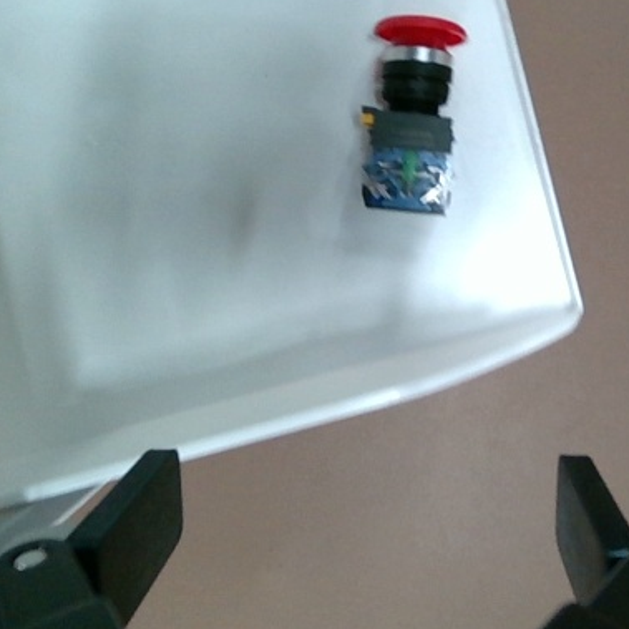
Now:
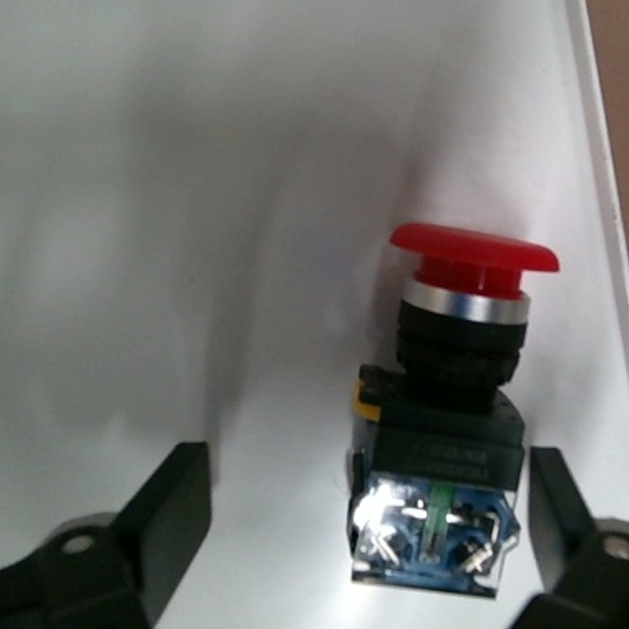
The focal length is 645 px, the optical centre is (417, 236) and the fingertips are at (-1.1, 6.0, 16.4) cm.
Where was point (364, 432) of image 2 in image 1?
[366, 134]
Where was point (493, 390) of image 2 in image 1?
[436, 106]
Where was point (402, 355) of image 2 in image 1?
[384, 93]
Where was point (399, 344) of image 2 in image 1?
[382, 89]
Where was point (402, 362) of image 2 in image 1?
[385, 98]
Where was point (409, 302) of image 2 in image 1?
[386, 60]
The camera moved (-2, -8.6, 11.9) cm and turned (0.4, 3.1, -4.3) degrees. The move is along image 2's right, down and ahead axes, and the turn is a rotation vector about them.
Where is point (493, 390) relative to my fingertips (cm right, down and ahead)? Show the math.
In image 1: (436, 106)
Lens distortion: small
Without the rotation = (436, 106) rotated by (-0.4, -3.1, 4.3) degrees = (411, 111)
Disparity in y = 111 - 390 = -279 px
Pixels from centre = 111 - 236 = -125 px
Depth = (focal length · move down - pixels from centre · move ahead) / disparity = (645 · (-8.6) - (-125) · 11.9) / (-279) = (-5547 - (-1487.5)) / (-279) = -4059.5 / (-279) = 14.6 cm
Right of the camera = (x - centre x) · depth / focal length = (493 - 417) · 14.6 / 645 = 1.7 cm
Down from the camera = (y - centre y) · depth / focal length = (390 - 236) · 14.6 / 645 = 3.5 cm
Offset = (right, down, depth) - fingertips = (1.7, 3.5, 14.6) - (-1.1, 6.0, 16.4) = (2.8, -2.5, -1.8) cm
If I closed now, would that point be between the fingertips? no
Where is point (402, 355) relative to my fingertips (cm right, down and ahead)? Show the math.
In image 1: (384, 93)
Lens distortion: small
Without the rotation = (384, 93) rotated by (-0.4, -3.1, 4.3) degrees = (360, 94)
Disparity in y = 94 - 355 = -261 px
Pixels from centre = 94 - 236 = -142 px
Depth = (focal length · move down - pixels from centre · move ahead) / disparity = (645 · (-8.6) - (-142) · 11.9) / (-261) = (-5547 - (-1689.8)) / (-261) = -3857.2 / (-261) = 14.8 cm
Right of the camera = (x - centre x) · depth / focal length = (402 - 417) · 14.8 / 645 = -0.3 cm
Down from the camera = (y - centre y) · depth / focal length = (355 - 236) · 14.8 / 645 = 2.7 cm
Offset = (right, down, depth) - fingertips = (-0.3, 2.7, 14.8) - (-1.1, 6.0, 16.4) = (0.8, -3.3, -1.6) cm
If I closed now, would that point be between the fingertips? no
